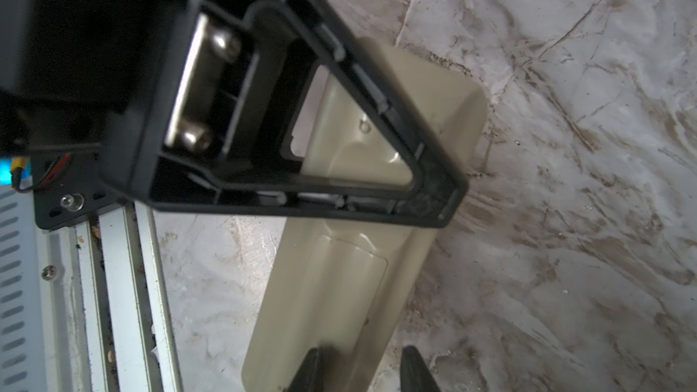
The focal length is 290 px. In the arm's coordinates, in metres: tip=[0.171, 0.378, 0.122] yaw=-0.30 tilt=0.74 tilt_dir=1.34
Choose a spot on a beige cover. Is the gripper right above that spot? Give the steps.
Beige cover: pixel (345, 270)
Where the gripper would land: (360, 362)
Gap right in the picture ≈ -0.003 m
Gap up in the picture ≈ 0.027 m
Picture right, in the arm's axes = (cos(yaw), sin(yaw)) = (cos(-0.30), sin(-0.30)) = (0.955, -0.296)
Picture up, in the arm's axes = (-sin(yaw), cos(yaw)) = (0.296, 0.955)
Move = gap right · picture right + gap up · picture up = -0.003 · (0.955, -0.296) + 0.027 · (0.296, 0.955) = (0.005, 0.027) m
Target = tip + move = (0.171, 0.378) + (0.005, 0.027) = (0.176, 0.405) m
Distance to move = √(0.005² + 0.027²) = 0.027 m
Lined up (within 0.02 m)? 0.027 ≥ 0.02, so no
